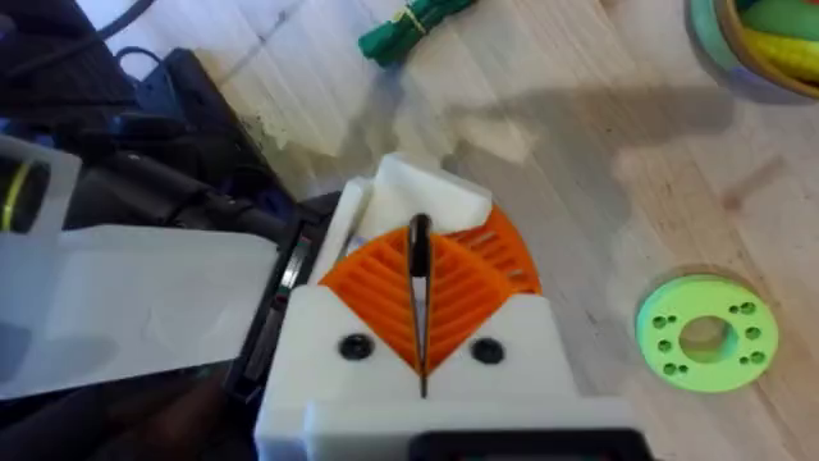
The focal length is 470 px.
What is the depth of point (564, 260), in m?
0.370
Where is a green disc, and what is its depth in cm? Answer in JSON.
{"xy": [718, 366], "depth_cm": 34.1}
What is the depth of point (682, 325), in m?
0.340
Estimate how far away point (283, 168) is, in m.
0.413
